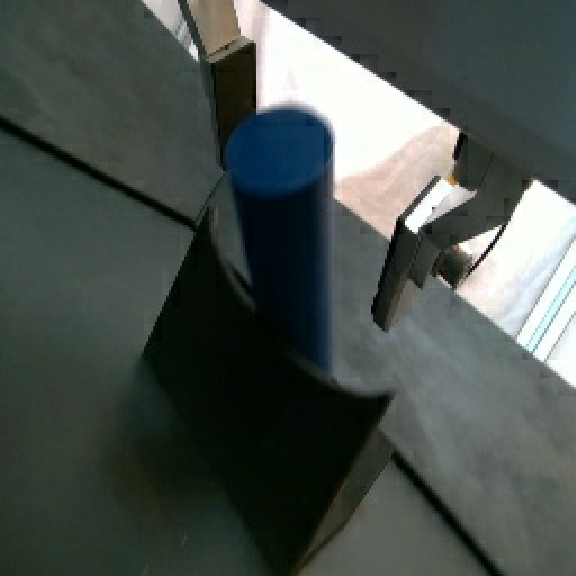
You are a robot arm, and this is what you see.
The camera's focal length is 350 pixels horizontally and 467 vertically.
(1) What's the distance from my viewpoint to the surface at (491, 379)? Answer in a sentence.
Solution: The distance between the lens and the surface at (491, 379) is 0.384 meters.
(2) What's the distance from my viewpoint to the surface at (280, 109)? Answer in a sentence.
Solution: The distance between the lens and the surface at (280, 109) is 0.140 meters.
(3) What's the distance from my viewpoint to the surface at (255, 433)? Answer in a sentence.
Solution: The distance between the lens and the surface at (255, 433) is 0.159 meters.
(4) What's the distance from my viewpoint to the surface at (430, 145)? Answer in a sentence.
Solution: The distance between the lens and the surface at (430, 145) is 0.587 meters.
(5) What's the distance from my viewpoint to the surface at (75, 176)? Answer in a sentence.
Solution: The distance between the lens and the surface at (75, 176) is 0.357 meters.
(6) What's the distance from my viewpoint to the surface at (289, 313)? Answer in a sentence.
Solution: The distance between the lens and the surface at (289, 313) is 0.155 meters.
